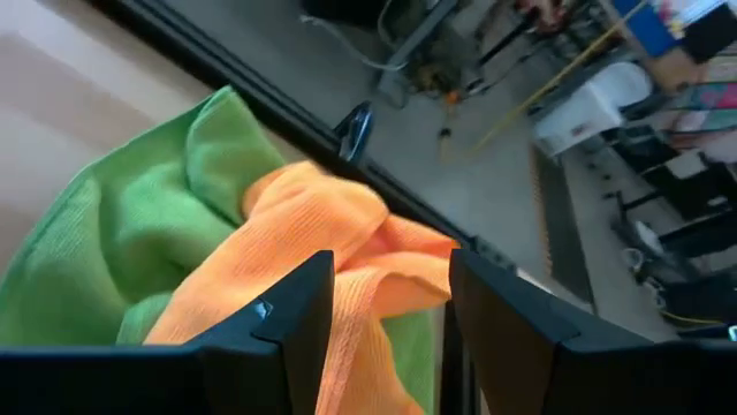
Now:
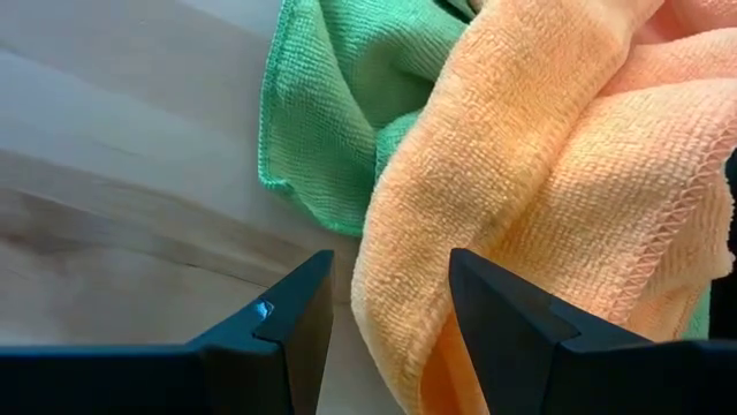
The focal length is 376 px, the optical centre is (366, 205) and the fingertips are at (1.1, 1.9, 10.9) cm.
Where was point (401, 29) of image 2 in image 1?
[172, 229]
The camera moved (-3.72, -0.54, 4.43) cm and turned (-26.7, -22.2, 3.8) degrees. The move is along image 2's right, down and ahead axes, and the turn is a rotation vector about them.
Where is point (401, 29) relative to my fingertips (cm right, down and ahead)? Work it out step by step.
Match in image 1: (172, 229)
Lens distortion: small
Corrected for the turn = (172, 229) rotated by (26.7, 22.2, -3.8) degrees = (323, 59)
Shift in x = 323 - 401 = -78 px
Pixels from centre = 323 - 366 = -43 px
Depth = (focal length · move right - pixels from centre · move ahead) / shift = (376 · (-3.72) - (-43) · 4.43) / (-78) = (-1398.72 - (-190.49)) / (-78) = -1208.23 / (-78) = 15.5 cm
Right of the camera = (x - centre x) · depth / focal length = (401 - 366) · 15.5 / 376 = 1.4 cm
Down from the camera = (y - centre y) · depth / focal length = (29 - 205) · 15.5 / 376 = -7.3 cm
Offset = (right, down, depth) - fingertips = (1.4, -7.3, 15.5) - (1.1, 1.9, 10.9) = (0.3, -9.2, 4.6) cm
Between the fingers? no
